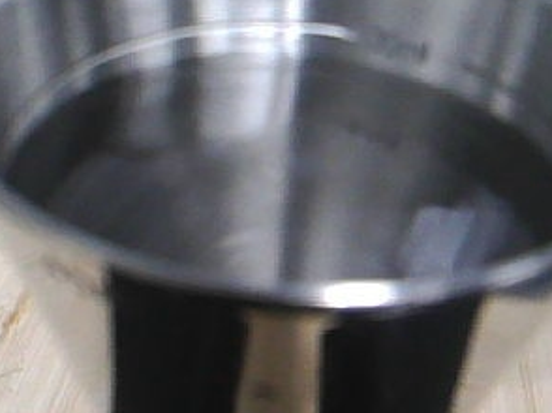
Query: The spot at pixel 295,406 is it farther from camera than the spot at pixel 532,216? (yes/no)
Result: no
Query: The spot at pixel 153,372 is it farther from camera than the spot at pixel 522,61? (yes/no)
Result: no
Query: The spot at pixel 46,297 is it farther from camera than the spot at pixel 492,211? (yes/no)
Result: no
Query: camera to the spot at pixel 348,254 distance pls
Result: approximately 90 millimetres
Query: Please give distance of the spot at pixel 153,372 from the spot at pixel 532,216.
Result: approximately 39 millimetres
